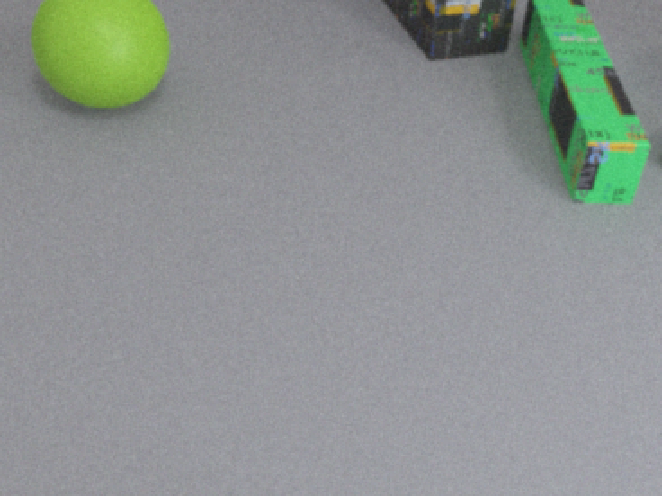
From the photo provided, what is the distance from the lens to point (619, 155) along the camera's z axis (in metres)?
0.534

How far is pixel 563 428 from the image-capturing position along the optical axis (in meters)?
0.430

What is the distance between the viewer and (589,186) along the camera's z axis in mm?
548

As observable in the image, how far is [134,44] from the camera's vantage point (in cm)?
56.3

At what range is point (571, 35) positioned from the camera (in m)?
0.621

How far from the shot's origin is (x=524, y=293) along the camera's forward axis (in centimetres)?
49.6

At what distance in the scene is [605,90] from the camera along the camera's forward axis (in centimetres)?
57.1

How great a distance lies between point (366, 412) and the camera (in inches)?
17.07

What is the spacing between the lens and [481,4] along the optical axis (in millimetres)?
653
